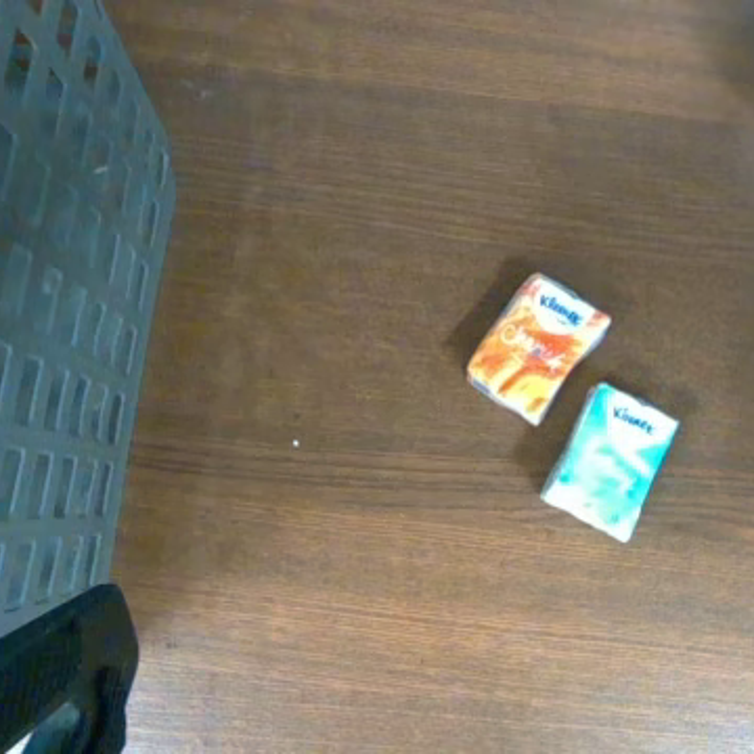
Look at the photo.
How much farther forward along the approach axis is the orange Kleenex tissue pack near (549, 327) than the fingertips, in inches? 11.9 inches
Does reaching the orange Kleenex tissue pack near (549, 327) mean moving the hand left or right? Right
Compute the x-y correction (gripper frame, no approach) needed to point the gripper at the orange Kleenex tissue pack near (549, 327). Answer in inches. 1.7 inches right, 3.0 inches down
